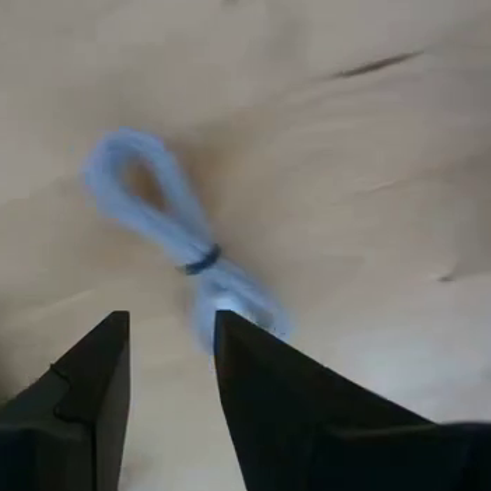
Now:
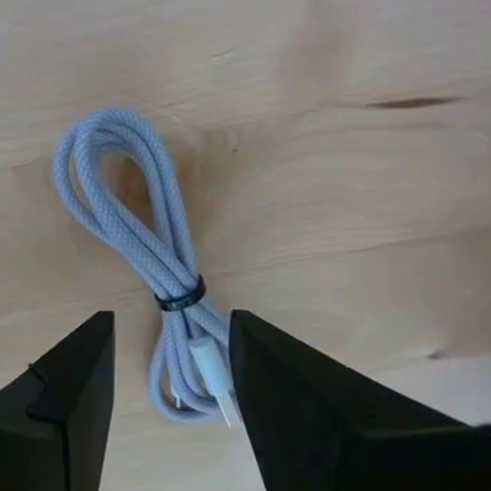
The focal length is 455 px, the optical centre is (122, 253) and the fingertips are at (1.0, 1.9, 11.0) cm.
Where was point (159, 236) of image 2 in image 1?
[176, 220]
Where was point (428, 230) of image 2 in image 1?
[416, 170]
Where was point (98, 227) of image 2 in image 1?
[125, 222]
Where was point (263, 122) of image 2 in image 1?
[250, 109]
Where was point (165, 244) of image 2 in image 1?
[182, 225]
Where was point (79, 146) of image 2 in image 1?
[99, 163]
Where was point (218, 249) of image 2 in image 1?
[231, 218]
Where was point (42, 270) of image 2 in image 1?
[95, 256]
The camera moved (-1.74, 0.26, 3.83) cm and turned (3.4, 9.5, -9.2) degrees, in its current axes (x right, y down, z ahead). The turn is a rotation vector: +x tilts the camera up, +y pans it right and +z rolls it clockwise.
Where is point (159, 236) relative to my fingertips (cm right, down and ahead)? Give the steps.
Same point in image 1: (176, 220)
Lens distortion: small
Without the rotation = (176, 220) rotated by (-3.4, -9.5, 9.2) degrees = (103, 250)
Shift in x = 103 - 159 = -56 px
Pixels from centre = 103 - 122 = -19 px
Depth = (focal length * move right - pixels from centre * move ahead) / shift = (455 * (-1.74) - (-19) * 3.83) / (-56) = (-791.7 - (-72.77)) / (-56) = -718.93 / (-56) = 12.8 cm
Right of the camera = (x - centre x) * depth / focal length = (159 - 122) * 12.8 / 455 = 1.0 cm
Down from the camera = (y - centre y) * depth / focal length = (236 - 253) * 12.8 / 455 = -0.5 cm
Offset = (right, down, depth) - fingertips = (1.0, -0.5, 12.8) - (1.0, 1.9, 11.0) = (0.0, -2.4, 1.8) cm
Is that point where the fingertips would close? no
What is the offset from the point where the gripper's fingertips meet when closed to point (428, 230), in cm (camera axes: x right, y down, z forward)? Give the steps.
Same point in image 1: (416, 170)
Lens distortion: small
Without the rotation = (416, 170) rotated by (-3.4, -9.5, 9.2) degrees = (324, 241)
Shift in x = 324 - 428 = -104 px
Pixels from centre = 324 - 122 = 202 px
Depth = (focal length * move right - pixels from centre * move ahead) / shift = (455 * (-1.74) - 202 * 3.83) / (-104) = (-791.7 - 773.66) / (-104) = -1565.36 / (-104) = 15.1 cm
Right of the camera = (x - centre x) * depth / focal length = (428 - 122) * 15.1 / 455 = 10.2 cm
Down from the camera = (y - centre y) * depth / focal length = (230 - 253) * 15.1 / 455 = -0.8 cm
Offset = (right, down, depth) - fingertips = (10.2, -0.8, 15.1) - (1.0, 1.9, 11.0) = (9.2, -2.7, 4.1) cm
Is that point where the fingertips would close? no
